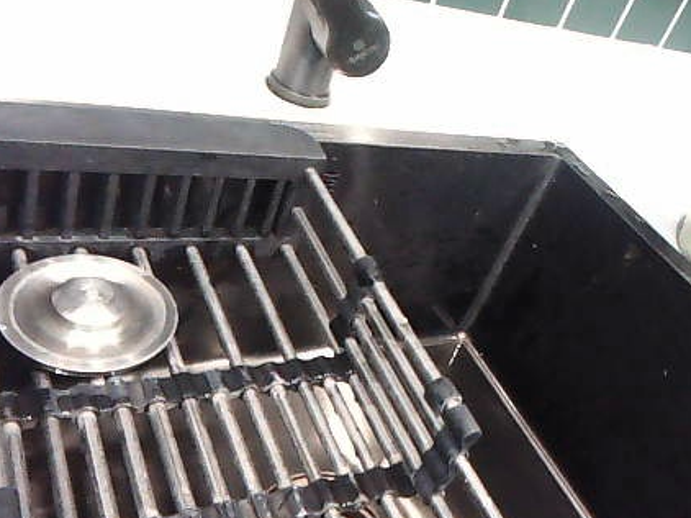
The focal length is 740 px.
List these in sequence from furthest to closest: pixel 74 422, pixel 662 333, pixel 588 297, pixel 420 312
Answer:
pixel 420 312, pixel 588 297, pixel 662 333, pixel 74 422

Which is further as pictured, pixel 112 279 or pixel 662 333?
pixel 662 333

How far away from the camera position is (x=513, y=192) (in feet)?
1.994

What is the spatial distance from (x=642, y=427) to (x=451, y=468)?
251 mm

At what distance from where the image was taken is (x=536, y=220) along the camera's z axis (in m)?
0.624

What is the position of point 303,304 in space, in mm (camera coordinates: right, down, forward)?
(-27, 30, 492)

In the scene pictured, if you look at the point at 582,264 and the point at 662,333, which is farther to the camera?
the point at 582,264

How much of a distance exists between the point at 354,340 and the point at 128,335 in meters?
0.122

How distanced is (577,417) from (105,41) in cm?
44.7

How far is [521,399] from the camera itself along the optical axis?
2.108ft

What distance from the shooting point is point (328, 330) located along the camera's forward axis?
0.456 meters

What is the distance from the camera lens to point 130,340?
39.5 centimetres

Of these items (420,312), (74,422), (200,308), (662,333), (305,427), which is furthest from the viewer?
(420,312)

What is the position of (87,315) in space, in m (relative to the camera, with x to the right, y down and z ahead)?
(-0.128, 0.028, 0.389)

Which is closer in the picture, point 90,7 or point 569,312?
point 90,7

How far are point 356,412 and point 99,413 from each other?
0.134 m

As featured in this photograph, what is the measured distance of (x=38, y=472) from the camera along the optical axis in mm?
351

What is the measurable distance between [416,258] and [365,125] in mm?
127

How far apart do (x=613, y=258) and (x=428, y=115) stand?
18.5 cm

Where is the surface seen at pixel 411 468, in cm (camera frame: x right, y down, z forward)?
(3.4, 10.7, 38.1)

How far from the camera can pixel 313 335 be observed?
0.476m

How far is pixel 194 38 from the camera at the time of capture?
55.8cm

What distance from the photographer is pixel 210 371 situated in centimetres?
40.7
